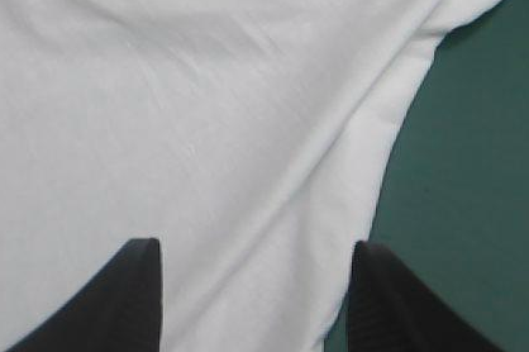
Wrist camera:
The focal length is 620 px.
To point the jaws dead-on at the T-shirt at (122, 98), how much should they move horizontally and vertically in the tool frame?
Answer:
86 millimeters to the left and 60 millimeters down.
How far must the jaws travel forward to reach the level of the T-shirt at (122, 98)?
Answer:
290 millimeters.
